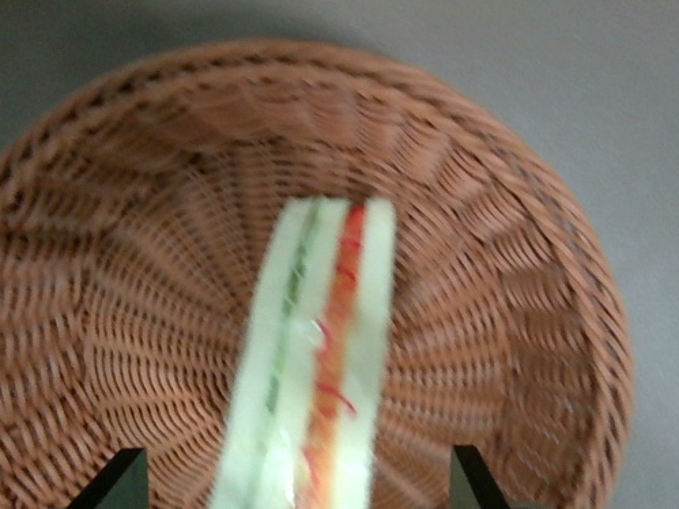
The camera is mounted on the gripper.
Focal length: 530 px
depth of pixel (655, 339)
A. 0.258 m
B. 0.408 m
A. 0.258 m
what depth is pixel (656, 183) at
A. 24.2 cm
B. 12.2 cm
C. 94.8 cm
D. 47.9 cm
A. 24.2 cm
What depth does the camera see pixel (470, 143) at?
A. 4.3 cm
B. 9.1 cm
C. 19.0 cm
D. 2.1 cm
C. 19.0 cm
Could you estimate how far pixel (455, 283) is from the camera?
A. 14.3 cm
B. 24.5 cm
B. 24.5 cm
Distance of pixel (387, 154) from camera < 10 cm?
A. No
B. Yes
A. No
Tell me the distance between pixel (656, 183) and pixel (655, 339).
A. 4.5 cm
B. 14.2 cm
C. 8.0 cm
C. 8.0 cm
